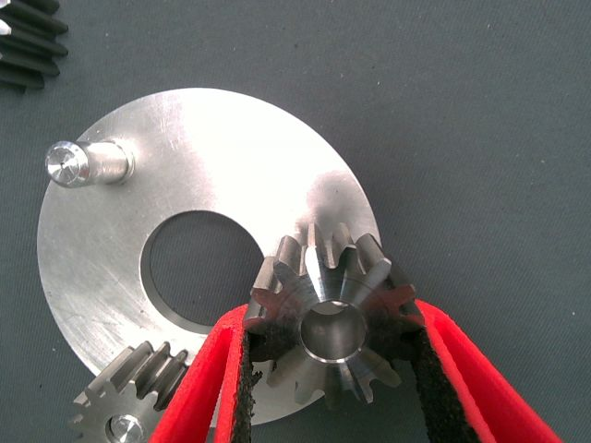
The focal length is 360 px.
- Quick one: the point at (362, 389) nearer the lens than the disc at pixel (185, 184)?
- yes
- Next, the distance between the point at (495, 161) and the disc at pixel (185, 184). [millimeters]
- 114 mm
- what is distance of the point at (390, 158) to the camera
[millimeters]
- 131 mm
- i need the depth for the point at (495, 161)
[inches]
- 5.1 in
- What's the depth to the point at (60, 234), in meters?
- 0.141 m
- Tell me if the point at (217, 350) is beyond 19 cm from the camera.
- no
